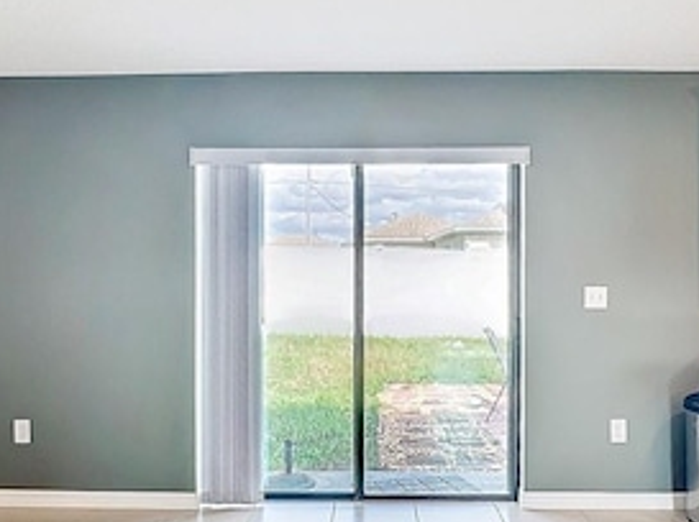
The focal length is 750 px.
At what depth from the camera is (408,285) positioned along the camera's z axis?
4154 millimetres

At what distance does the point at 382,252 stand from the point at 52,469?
2.14 m

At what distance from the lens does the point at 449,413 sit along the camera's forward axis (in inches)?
165

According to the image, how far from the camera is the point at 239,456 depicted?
4.02m

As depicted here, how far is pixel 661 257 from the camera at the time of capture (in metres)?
3.96

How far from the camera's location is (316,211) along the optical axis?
4.16 m

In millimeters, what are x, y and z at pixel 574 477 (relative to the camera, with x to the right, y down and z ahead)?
(1205, 1156, 3957)

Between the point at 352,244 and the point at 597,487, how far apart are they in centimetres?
185

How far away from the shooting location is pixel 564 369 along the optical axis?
13.0 feet

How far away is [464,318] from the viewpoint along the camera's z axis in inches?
164

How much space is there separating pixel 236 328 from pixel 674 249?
237 cm

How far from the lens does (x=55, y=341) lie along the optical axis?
4048 millimetres

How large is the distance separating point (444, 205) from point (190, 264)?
142cm

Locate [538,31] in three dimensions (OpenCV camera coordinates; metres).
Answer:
(0.83, -1.00, 3.28)

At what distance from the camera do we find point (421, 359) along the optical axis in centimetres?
416

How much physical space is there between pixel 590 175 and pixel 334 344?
65.0 inches

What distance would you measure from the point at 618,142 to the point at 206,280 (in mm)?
2316

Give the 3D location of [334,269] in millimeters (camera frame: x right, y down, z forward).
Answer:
(-80, 53, 4146)
